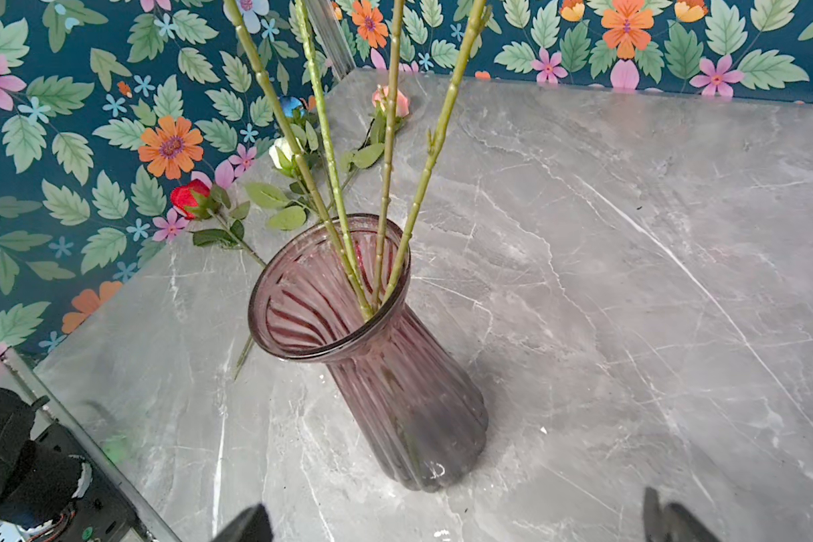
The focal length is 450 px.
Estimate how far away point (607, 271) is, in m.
0.47
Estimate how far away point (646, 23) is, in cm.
58.9
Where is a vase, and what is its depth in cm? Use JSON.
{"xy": [413, 399], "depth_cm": 30.3}
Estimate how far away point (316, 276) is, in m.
0.29
